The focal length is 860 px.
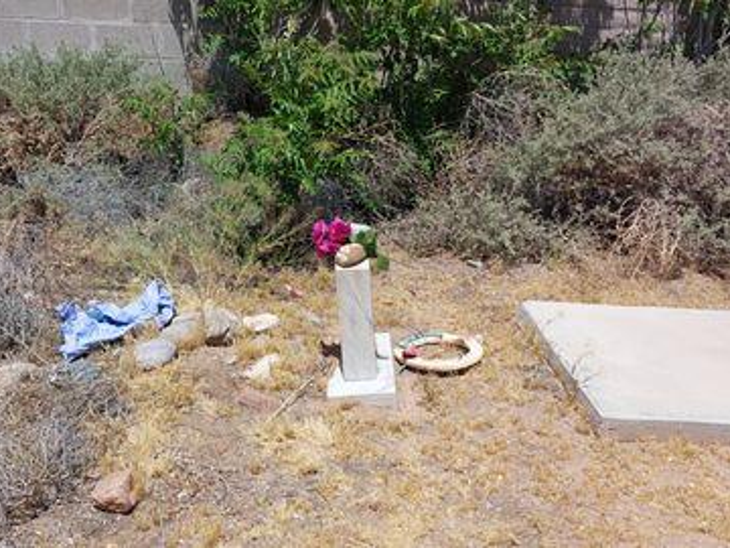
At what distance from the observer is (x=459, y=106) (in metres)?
5.59

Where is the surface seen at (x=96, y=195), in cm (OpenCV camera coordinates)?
(-146, -43, 462)

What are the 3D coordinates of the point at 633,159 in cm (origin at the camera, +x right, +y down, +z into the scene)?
(145, -62, 480)

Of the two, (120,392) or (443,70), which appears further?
(443,70)

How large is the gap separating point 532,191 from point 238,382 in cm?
243

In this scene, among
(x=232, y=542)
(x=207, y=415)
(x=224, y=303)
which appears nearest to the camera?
(x=232, y=542)

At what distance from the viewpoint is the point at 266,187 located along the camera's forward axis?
4.35 m

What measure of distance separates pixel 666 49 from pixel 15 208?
179 inches

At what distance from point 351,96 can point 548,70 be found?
58.1 inches

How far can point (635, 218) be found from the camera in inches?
189

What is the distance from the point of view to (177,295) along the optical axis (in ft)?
13.0

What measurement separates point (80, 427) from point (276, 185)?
1886mm

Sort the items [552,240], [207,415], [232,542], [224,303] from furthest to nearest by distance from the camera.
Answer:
[552,240], [224,303], [207,415], [232,542]

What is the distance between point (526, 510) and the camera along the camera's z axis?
2.73 meters

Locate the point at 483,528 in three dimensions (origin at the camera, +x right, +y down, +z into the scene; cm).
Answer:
(35, 76, 262)

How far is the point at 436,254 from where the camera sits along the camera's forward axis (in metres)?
4.88

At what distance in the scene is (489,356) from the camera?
12.2 ft

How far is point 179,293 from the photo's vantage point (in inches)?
157

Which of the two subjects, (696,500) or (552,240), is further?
(552,240)

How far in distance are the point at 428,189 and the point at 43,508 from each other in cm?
322

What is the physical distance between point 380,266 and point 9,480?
2315 millimetres

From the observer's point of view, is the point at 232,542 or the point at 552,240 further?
the point at 552,240

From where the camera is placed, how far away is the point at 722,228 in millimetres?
4929
